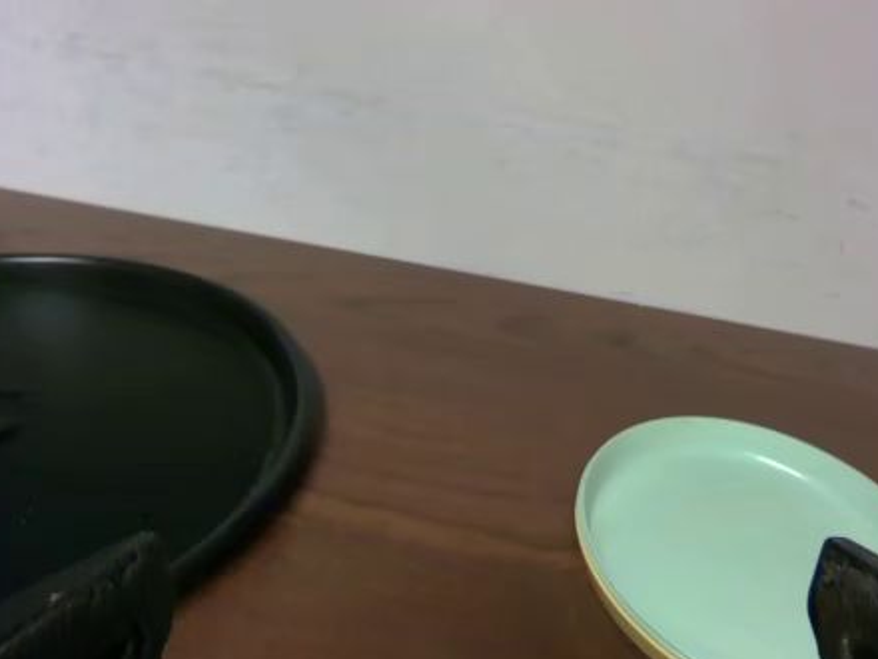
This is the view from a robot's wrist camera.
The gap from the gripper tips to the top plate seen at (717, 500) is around 31.4 centimeters.
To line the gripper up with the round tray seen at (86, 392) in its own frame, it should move 23.6 centimeters to the left and 10.6 centimeters down.
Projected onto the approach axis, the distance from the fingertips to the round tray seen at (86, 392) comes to 26.4 centimeters.
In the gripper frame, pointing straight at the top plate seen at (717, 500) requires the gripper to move down.
